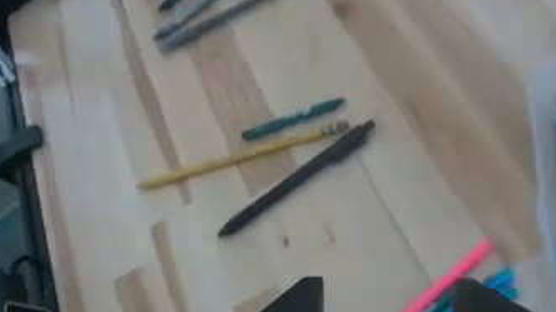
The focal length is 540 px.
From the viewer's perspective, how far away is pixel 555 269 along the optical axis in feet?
0.999

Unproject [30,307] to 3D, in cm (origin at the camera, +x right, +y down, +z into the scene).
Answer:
(-18.7, 11.6, 42.5)

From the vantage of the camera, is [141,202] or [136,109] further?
[136,109]

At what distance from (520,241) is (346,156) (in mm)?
139

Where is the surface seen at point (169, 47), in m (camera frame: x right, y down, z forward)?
(-0.101, -0.102, 0.543)

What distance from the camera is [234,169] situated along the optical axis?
0.443 metres

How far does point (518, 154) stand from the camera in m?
0.349

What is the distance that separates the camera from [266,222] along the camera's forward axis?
1.339 feet

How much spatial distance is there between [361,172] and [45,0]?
1.539 ft

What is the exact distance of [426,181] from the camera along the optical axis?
1.208ft

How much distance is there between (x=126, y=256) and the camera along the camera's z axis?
17.73 inches

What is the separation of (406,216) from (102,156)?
29.1 cm

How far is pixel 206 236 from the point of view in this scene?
16.76 inches

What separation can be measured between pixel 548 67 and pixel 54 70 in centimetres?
48.4

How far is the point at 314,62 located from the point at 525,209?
21.1cm

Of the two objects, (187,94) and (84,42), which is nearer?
(187,94)

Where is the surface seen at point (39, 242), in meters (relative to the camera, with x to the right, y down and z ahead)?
(-0.209, 0.078, 0.499)

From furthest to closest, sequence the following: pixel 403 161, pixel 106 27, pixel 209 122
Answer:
pixel 106 27, pixel 209 122, pixel 403 161

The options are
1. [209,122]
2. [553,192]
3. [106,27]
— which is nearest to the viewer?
[553,192]

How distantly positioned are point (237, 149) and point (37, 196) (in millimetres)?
208

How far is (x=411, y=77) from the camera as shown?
41.3cm

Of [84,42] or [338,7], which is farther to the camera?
[84,42]

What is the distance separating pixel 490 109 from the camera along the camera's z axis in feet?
1.222
